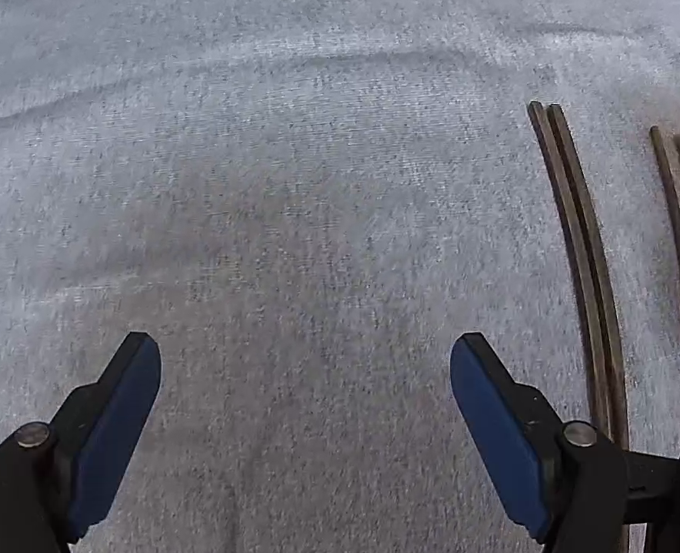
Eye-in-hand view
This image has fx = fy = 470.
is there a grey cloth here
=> Yes
